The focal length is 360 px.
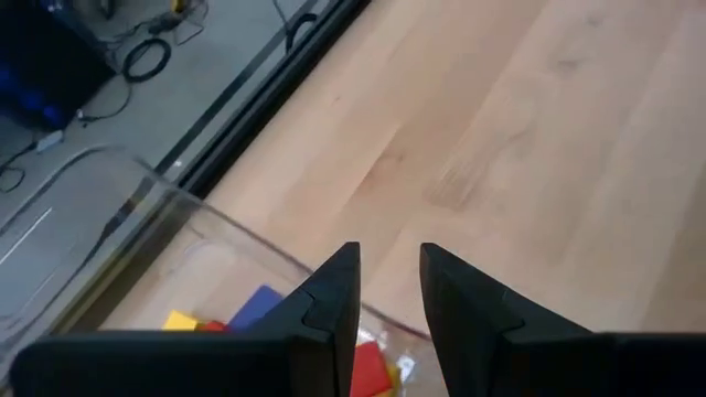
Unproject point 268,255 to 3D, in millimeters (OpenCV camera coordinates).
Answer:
(-63, 39, 258)

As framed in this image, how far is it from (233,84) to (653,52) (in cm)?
169.0

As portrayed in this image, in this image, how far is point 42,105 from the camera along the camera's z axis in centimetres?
174.7

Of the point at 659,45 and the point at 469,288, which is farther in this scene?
the point at 659,45

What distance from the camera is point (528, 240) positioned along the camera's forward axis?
22.0 centimetres

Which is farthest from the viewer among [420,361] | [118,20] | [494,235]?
[118,20]

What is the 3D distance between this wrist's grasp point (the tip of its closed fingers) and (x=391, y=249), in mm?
130

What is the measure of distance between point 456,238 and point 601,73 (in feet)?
0.555

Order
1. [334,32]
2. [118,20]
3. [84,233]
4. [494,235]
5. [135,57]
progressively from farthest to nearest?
1. [118,20]
2. [135,57]
3. [334,32]
4. [84,233]
5. [494,235]

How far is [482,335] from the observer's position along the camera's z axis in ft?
0.213

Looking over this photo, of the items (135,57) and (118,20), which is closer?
(135,57)

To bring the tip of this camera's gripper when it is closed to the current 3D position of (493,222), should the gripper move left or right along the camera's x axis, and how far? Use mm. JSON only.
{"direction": "right", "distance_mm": 79}

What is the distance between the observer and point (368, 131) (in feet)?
0.942

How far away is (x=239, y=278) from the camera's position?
0.835 feet

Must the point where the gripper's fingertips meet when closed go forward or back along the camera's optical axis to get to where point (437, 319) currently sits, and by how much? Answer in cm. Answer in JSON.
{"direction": "back", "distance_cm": 2.0}

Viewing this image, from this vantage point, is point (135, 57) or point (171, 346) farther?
point (135, 57)

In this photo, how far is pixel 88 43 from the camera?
72.98 inches

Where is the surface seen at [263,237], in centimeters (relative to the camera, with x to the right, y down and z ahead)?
(-6.9, 2.7, 26.6)

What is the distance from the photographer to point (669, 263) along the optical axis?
0.645 feet

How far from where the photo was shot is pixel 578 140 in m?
0.242

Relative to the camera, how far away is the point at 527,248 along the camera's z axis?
21.8 cm

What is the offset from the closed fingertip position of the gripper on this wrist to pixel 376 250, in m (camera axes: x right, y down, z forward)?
(0.004, 0.014, 0.131)

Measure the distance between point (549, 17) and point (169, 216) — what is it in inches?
13.90

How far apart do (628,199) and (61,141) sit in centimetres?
233.0

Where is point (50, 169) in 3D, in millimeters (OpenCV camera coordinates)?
(-1505, -159, 1738)

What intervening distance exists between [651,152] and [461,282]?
22.8 cm

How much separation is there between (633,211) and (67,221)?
35.5 centimetres
